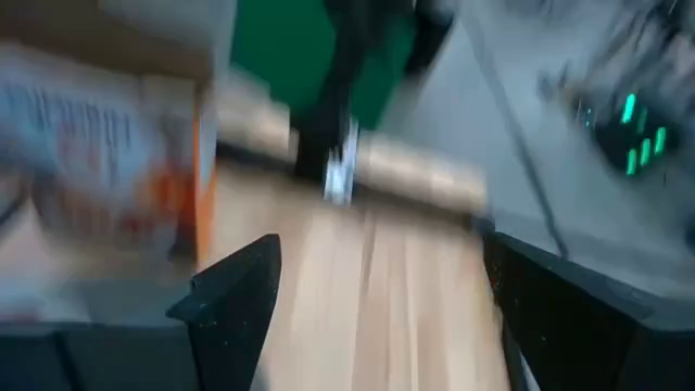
Relative to the camera, the spot at pixel (151, 191) sits at a depth of 0.36m.
From the viewpoint of this photo, the spot at pixel (487, 184) is 2.19m away.
The camera sees the spot at pixel (101, 213) at a depth of 0.39m.
Of the spot at pixel (149, 78) and the spot at pixel (581, 185), nearest the camera position is the spot at pixel (149, 78).
The picture puts the spot at pixel (419, 68) at a depth of 2.63m.
The z-distance from the camera to the spot at pixel (451, 84) is 2.83m.
